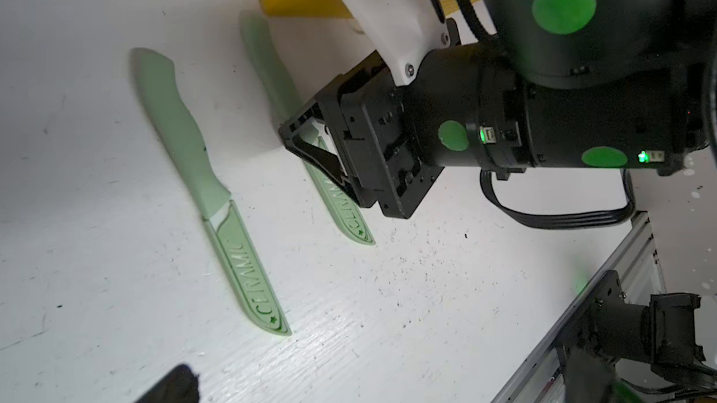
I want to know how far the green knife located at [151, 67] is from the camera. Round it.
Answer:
The depth at the green knife located at [151, 67] is 21 centimeters.
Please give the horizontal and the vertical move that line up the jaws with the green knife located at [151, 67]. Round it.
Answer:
To aim the arm at the green knife located at [151, 67], jog it 13 centimeters left and 3 centimeters up.
